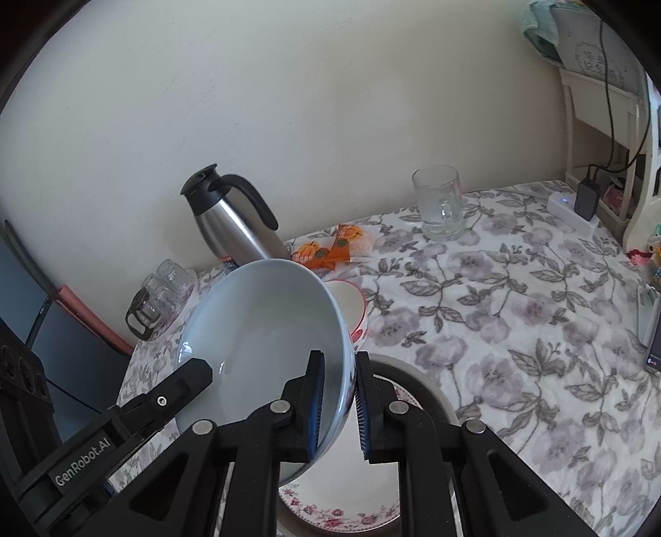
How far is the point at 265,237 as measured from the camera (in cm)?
46.5

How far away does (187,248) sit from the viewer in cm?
66.6

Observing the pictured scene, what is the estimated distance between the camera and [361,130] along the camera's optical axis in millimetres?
426

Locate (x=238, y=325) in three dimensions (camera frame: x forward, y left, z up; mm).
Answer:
(148, 60, -21)

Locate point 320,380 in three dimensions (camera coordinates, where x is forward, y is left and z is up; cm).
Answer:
(9.8, 0.6, -3.6)

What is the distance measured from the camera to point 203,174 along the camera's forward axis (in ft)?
1.148

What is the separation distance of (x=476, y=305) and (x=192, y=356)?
33.3 centimetres

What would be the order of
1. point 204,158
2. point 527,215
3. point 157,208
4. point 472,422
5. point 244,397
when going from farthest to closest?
point 157,208
point 204,158
point 527,215
point 244,397
point 472,422

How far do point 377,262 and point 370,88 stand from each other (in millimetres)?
336

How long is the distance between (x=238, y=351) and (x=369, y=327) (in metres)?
0.245

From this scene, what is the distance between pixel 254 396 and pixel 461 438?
11.9 cm

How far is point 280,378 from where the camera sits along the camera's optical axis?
139mm

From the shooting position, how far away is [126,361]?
3.821ft

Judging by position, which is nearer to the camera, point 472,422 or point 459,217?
point 472,422

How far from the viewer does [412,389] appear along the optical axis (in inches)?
9.18

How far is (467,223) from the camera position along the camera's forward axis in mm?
413

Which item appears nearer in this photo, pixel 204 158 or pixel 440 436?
pixel 440 436

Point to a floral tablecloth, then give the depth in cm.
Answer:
[516, 305], 27.9 cm
